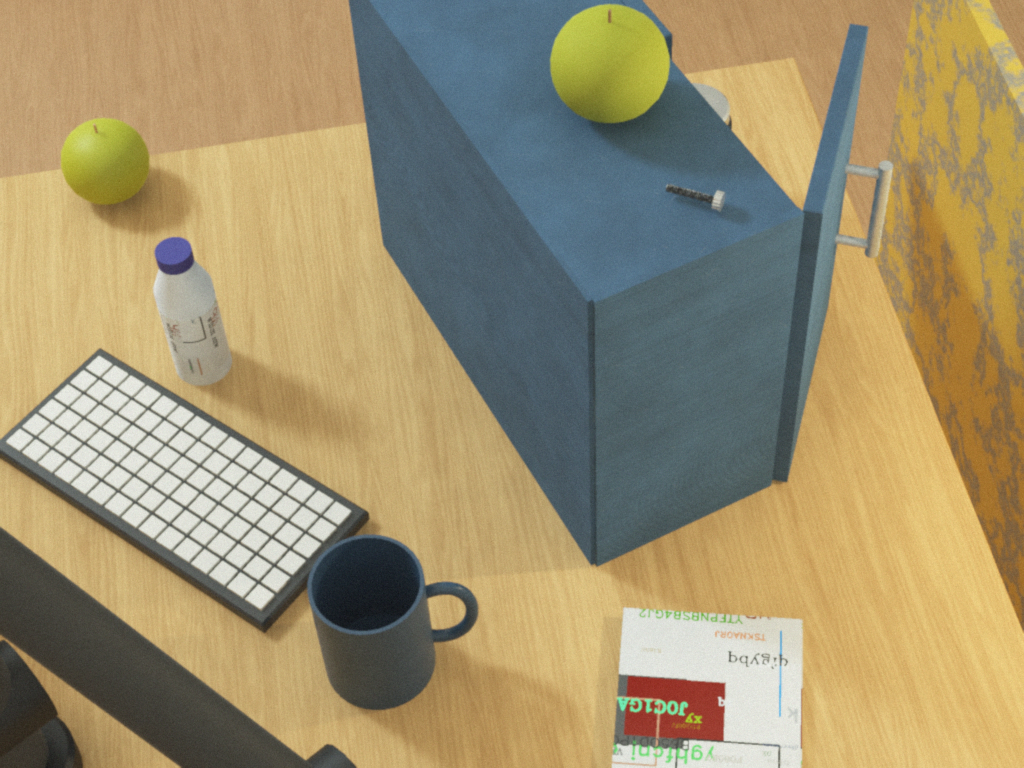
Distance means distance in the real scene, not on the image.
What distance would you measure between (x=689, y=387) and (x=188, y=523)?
429mm

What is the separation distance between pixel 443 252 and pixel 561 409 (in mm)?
204

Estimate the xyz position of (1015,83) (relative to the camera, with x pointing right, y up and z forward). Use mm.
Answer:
(432, 258, 1596)

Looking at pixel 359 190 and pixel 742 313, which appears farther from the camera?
pixel 359 190

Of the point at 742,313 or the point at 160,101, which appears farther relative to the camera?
the point at 160,101

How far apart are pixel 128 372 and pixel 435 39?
42.4 centimetres

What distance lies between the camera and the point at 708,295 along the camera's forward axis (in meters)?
1.27

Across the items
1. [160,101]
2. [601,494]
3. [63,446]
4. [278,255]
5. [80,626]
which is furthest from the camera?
[160,101]

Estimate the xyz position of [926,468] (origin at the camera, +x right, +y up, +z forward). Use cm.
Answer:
(33.8, -6.9, 151.7)

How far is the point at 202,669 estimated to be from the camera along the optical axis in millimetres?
1429

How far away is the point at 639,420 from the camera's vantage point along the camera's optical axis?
1.35 m

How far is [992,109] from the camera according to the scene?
1642mm

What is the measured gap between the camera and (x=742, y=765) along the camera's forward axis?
135.1 centimetres

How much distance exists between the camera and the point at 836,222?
57.95 inches

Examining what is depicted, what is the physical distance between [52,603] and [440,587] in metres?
0.32

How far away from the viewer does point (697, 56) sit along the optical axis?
273.6 centimetres

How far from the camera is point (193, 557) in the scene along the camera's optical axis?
4.836 feet
